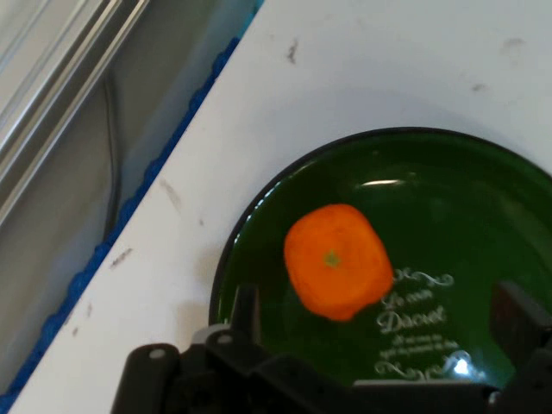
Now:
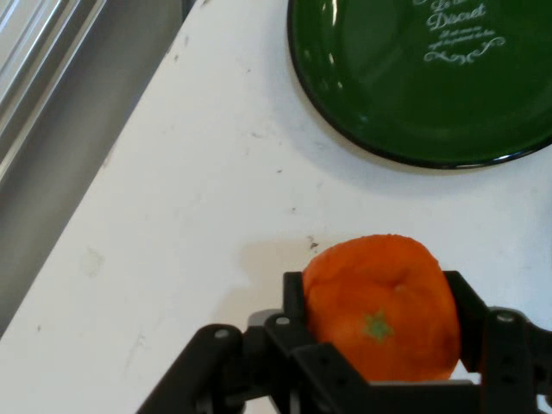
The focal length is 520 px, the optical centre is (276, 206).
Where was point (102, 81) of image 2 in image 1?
[10, 266]
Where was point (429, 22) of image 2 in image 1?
[380, 322]
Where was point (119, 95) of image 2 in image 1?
[33, 271]
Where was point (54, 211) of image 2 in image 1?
out of view
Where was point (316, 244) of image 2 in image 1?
out of view
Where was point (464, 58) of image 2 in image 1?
[422, 375]
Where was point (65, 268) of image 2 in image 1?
out of view
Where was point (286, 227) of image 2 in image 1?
out of view
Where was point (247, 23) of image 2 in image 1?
[165, 294]
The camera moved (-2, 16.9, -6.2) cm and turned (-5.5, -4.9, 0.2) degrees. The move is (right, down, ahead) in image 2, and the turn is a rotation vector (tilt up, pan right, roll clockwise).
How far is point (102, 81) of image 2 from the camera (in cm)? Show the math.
In image 1: (10, 266)
Lens distortion: small
Without the rotation = (10, 266) rotated by (5.5, 4.9, -0.2) degrees = (65, 215)
Shift in y = 215 - 81 = 134 px
Pixels from centre = 215 - 206 = 9 px
Depth = (focal length × move down - pixels from centre × move ahead) / shift = (520 × 16.9 - 9 × (-6.2)) / 134 = (8788 - (-55.8)) / 134 = 8843.8 / 134 = 66.0 cm
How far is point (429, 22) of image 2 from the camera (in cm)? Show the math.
In image 1: (380, 322)
Lens distortion: small
Without the rotation = (380, 322) rotated by (5.5, 4.9, -0.2) degrees = (425, 272)
Shift in y = 272 - 22 = 250 px
Pixels from centre = 272 - 206 = 66 px
Depth = (focal length × move down - pixels from centre × move ahead) / shift = (520 × 16.9 - 66 × (-6.2)) / 250 = (8788 - (-409.2)) / 250 = 9197.2 / 250 = 36.8 cm
